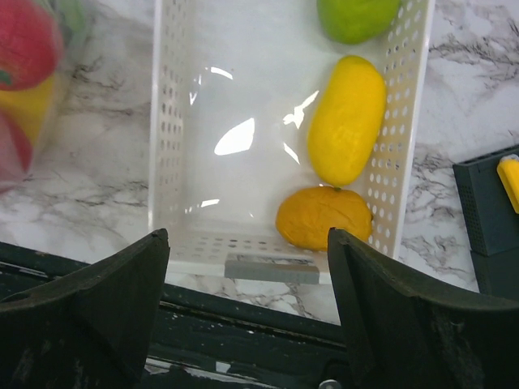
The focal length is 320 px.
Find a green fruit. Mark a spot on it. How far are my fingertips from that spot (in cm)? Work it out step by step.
Where the fingertips would meet: pixel (249, 238), depth ≈ 14.9 cm
Green fruit: pixel (352, 22), depth ≈ 26.1 cm
Ahead = object depth - fingertip depth = 26.1 - 14.9 = 11.2 cm
Right of the fingertips ≈ 8.1 cm
Down from the fingertips ≈ -16.4 cm
Distance = √(ahead² + right² + down²) = √(11.2² + 8.1² + (-16.4)²) = 21.4 cm
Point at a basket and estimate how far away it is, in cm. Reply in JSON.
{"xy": [242, 66], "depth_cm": 31.9}
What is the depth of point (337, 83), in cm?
28.1
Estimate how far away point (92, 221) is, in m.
0.342
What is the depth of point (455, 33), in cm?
31.9
